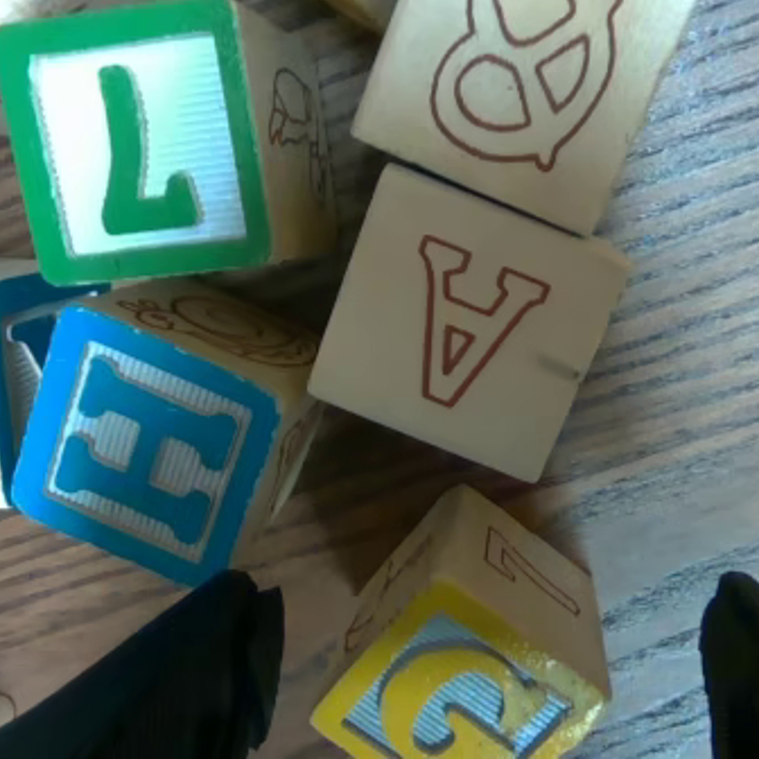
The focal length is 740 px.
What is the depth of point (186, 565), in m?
0.094
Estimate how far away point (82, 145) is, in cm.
8.3
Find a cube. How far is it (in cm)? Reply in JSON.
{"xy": [159, 91], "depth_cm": 8.1}
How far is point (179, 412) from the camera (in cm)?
8.9
